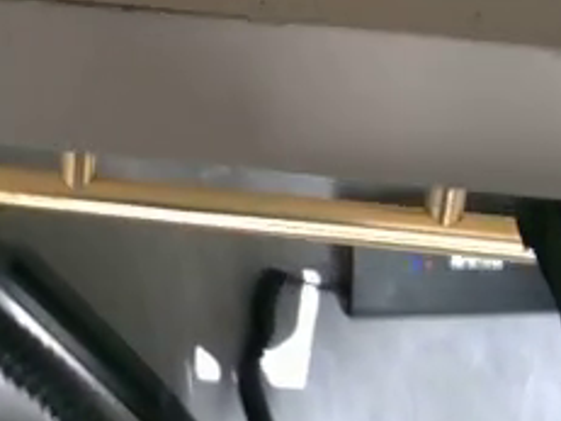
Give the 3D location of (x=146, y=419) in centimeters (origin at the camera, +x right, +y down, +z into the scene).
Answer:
(-7.4, 11.5, 43.1)

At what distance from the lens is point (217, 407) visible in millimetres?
689

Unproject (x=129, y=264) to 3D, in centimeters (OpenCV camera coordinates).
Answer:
(-12.4, 4.3, 63.9)

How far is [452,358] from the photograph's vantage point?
70.3 cm

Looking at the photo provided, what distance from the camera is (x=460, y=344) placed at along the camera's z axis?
2.297 ft

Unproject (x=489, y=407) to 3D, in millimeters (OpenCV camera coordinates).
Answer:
(177, 170, 720)

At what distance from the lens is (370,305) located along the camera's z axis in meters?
0.660

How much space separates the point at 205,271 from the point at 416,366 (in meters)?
0.201

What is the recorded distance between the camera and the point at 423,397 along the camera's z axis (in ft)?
2.333

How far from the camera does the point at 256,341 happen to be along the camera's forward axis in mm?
676

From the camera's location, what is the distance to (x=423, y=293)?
662 mm

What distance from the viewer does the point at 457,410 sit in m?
0.718

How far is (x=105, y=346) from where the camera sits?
428 millimetres
